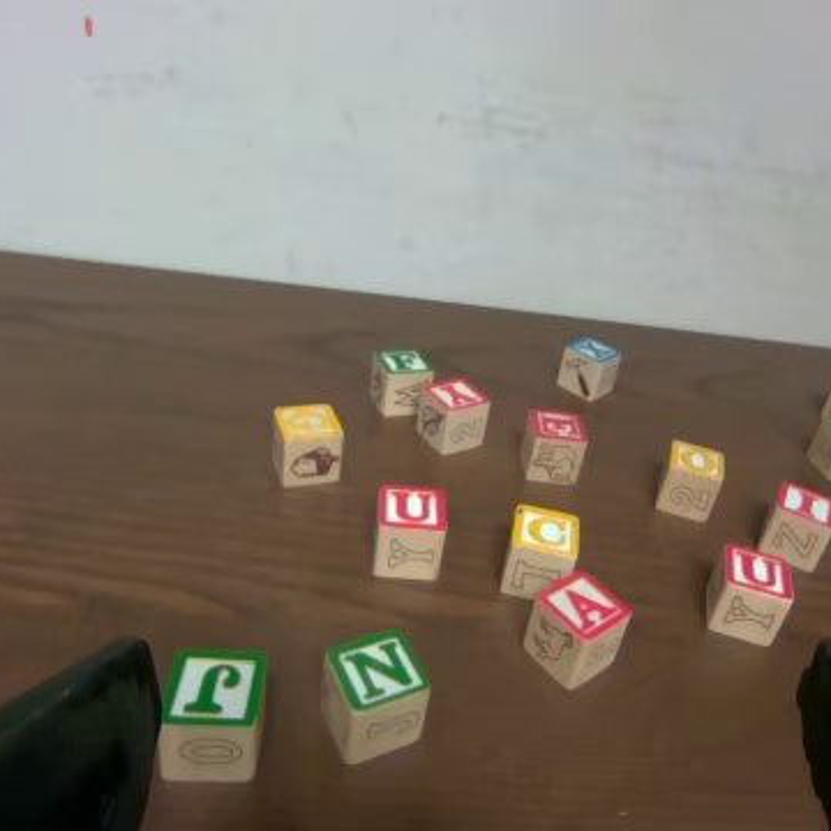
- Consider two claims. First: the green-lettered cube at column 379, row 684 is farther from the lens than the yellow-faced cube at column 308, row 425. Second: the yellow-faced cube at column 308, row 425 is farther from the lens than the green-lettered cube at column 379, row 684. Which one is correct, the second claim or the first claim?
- The second claim.
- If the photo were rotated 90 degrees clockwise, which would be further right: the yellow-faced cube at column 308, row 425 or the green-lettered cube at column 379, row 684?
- The yellow-faced cube.
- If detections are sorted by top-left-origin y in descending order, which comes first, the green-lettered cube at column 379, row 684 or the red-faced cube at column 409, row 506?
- The green-lettered cube.
